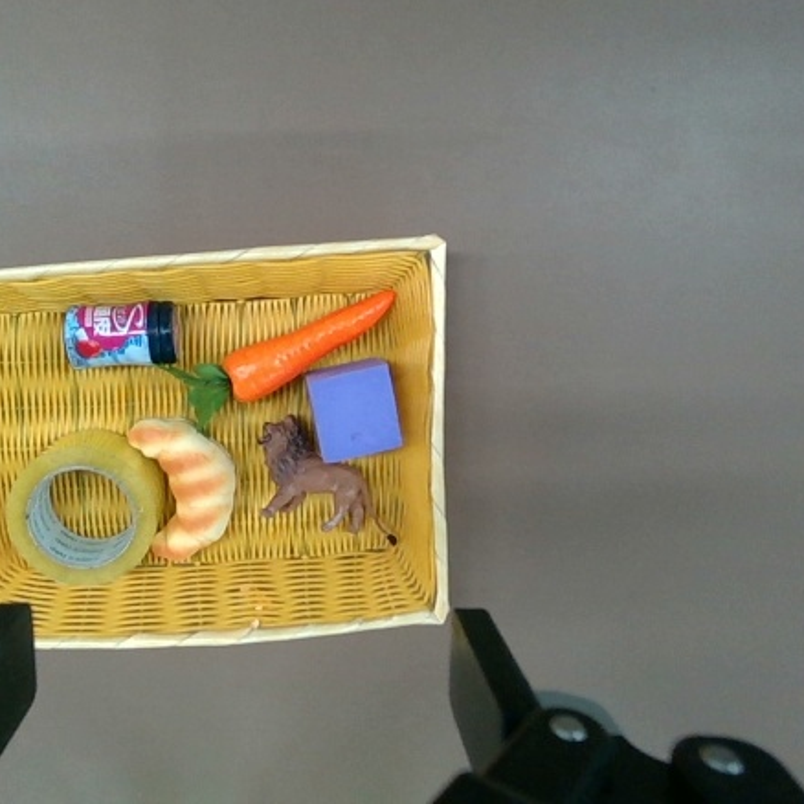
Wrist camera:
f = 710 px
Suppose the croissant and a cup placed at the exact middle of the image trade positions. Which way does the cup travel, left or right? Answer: left
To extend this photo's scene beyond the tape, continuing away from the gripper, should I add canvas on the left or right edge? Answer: left
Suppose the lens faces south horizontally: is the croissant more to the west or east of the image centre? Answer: east
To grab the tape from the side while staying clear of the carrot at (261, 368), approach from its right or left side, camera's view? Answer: left
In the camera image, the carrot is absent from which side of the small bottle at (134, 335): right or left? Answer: left
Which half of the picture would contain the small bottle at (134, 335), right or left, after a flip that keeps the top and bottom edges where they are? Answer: right
